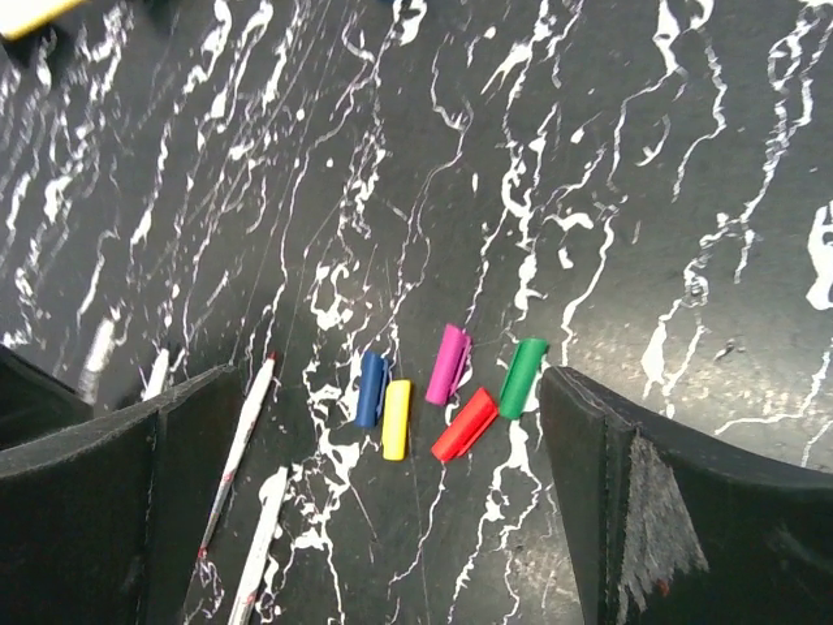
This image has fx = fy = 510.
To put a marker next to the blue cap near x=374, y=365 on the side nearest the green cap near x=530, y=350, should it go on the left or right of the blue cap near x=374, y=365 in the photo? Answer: right
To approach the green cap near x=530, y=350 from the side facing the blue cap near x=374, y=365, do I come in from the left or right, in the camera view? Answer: left
